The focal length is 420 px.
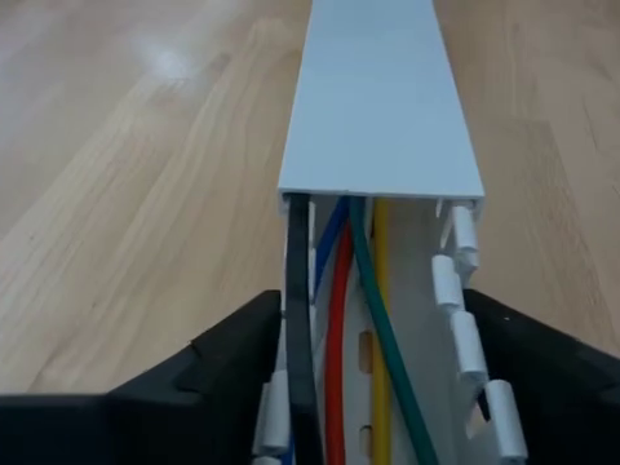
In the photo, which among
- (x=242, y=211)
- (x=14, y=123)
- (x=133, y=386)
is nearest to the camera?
(x=133, y=386)

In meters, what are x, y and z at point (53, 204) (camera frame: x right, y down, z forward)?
(-0.100, -0.011, 0.169)

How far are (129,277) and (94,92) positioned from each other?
0.412ft

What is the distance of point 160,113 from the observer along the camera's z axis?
0.207 m

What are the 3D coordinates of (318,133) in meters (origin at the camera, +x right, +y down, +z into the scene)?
(0.002, -0.025, 0.108)

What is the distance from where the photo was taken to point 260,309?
0.303 feet

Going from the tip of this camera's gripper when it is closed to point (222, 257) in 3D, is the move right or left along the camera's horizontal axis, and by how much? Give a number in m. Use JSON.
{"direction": "left", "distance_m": 0.047}

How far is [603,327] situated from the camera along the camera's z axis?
4.90 inches

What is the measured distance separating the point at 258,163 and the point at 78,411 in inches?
5.95

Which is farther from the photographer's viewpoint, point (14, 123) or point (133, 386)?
point (14, 123)

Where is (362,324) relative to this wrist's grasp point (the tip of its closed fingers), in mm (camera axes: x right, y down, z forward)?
(-1, 7, 15)

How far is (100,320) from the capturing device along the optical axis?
0.441 feet

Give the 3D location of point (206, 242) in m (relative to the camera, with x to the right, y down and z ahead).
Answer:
(-0.037, 0.004, 0.154)

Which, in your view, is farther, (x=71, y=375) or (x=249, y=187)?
(x=249, y=187)

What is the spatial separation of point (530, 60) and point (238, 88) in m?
0.166

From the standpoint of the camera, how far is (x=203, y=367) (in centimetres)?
6.6

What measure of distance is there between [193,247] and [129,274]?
22mm

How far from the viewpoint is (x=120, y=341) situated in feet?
0.425

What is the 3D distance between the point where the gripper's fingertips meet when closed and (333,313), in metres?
0.014

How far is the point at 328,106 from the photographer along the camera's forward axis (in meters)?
0.115

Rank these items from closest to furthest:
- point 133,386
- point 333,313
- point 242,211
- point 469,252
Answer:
point 133,386 → point 469,252 → point 333,313 → point 242,211

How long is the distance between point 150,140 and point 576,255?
0.596 feet

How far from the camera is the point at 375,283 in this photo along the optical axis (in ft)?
0.391

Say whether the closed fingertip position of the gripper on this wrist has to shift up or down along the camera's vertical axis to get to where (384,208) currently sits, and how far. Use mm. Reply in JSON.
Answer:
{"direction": "up", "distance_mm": 28}

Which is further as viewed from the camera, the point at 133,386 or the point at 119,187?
the point at 119,187

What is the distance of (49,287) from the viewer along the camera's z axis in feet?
0.471

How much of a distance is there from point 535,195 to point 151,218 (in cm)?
15.1
